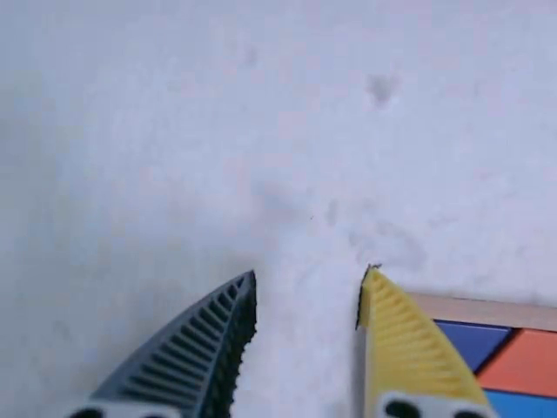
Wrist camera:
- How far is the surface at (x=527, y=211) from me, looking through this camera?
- About 0.171 metres
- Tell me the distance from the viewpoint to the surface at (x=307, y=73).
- About 0.176 metres
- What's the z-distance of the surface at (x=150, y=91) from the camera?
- About 0.166 metres
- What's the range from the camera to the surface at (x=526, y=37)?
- About 0.192 metres
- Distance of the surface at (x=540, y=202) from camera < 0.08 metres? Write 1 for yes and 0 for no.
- 0
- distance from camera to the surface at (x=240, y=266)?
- About 0.154 metres
